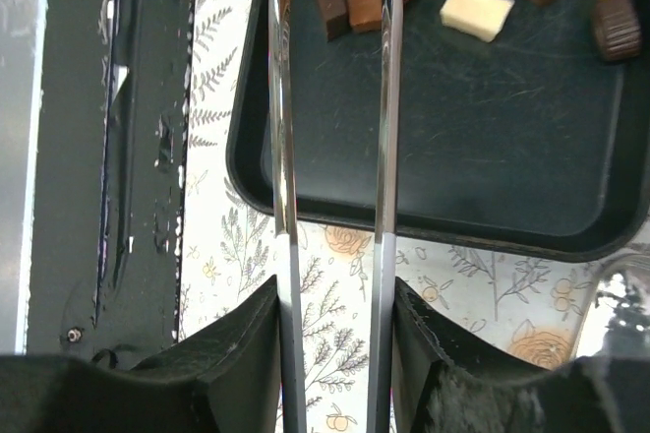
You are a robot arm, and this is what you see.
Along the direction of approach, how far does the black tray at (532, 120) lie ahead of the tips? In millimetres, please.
135

